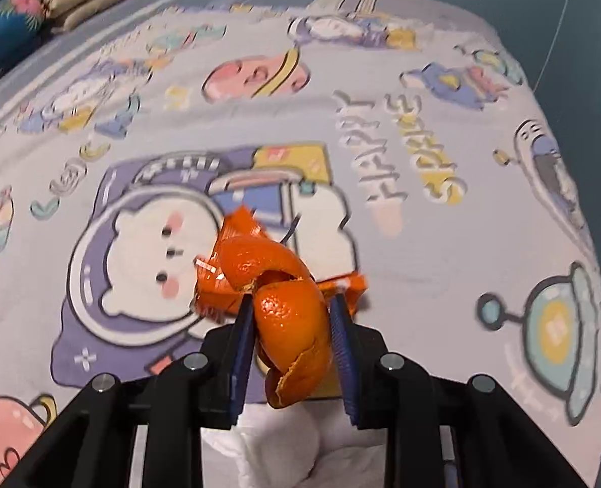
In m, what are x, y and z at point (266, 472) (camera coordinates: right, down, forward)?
(-0.018, 0.133, 0.143)

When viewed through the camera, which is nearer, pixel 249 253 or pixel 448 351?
pixel 249 253

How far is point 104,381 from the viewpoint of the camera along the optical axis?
0.214ft

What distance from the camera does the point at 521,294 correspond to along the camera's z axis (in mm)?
217

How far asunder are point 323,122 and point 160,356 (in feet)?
0.953

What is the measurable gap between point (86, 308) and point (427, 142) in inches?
15.07

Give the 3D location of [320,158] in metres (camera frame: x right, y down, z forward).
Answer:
(0.020, -0.086, 0.302)

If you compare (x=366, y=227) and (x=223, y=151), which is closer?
(x=366, y=227)

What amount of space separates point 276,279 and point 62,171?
0.364 meters

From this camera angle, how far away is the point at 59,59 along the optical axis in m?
0.589

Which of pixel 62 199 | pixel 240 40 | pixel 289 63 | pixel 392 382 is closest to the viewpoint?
pixel 392 382

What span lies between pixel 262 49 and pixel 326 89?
18.9cm

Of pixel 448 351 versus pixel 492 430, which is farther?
pixel 448 351

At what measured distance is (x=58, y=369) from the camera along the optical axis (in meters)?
0.183

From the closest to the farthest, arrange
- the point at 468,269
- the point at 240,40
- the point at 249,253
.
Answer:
the point at 249,253
the point at 468,269
the point at 240,40

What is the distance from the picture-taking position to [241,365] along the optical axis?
8.3cm

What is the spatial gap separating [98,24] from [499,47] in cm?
136.8

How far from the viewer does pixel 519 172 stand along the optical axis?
298 mm

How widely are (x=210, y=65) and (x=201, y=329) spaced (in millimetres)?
424

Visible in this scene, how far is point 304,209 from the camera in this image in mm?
268

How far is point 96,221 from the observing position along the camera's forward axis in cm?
26.5

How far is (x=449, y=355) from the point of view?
0.646 feet

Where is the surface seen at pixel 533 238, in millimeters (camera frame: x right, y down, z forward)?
(236, -1, 248)
